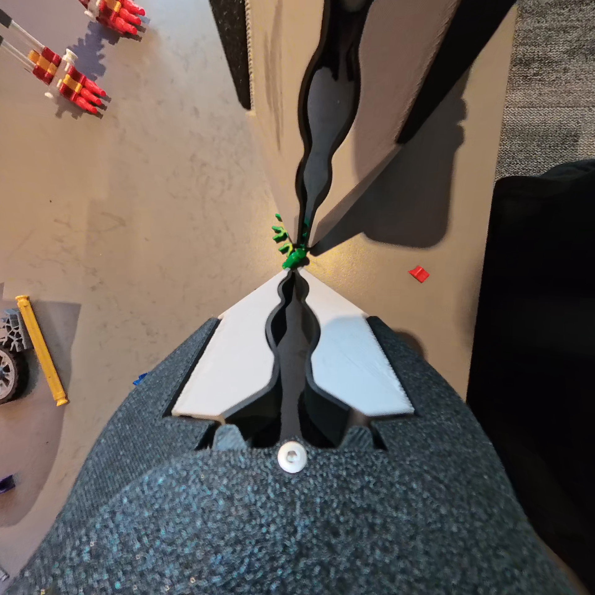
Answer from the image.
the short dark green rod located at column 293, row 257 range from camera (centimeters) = 15
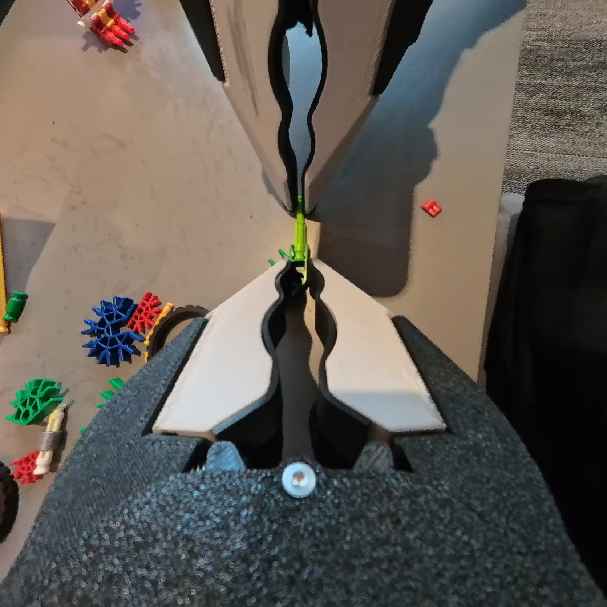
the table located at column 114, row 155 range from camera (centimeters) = 19
